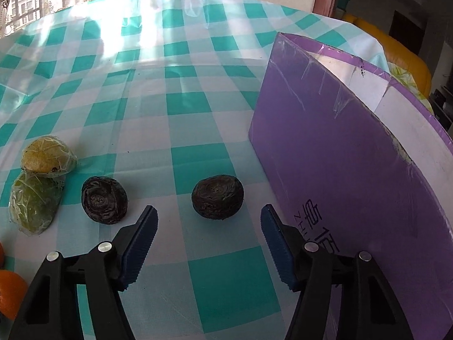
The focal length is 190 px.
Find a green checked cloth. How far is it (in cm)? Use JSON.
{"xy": [148, 83], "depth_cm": 28.8}
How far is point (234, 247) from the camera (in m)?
0.135
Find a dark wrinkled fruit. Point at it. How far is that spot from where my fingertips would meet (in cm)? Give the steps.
Where the fingertips would meet: at (213, 213), depth ≈ 12.9 cm
Dark wrinkled fruit: at (216, 196), depth ≈ 13.3 cm
Forward = object depth - fingertip depth = 13.3 - 12.9 = 0.4 cm
Right of the fingertips ≈ 0.2 cm
Down from the fingertips ≈ -1.2 cm
Straight-line distance = sqrt(forward^2 + right^2 + down^2) = sqrt(0.4^2 + 0.2^2 + (-1.2)^2) = 1.3 cm
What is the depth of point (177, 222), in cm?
14.4
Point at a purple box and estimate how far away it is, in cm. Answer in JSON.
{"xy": [345, 182], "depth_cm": 7.6}
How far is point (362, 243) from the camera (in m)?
0.064
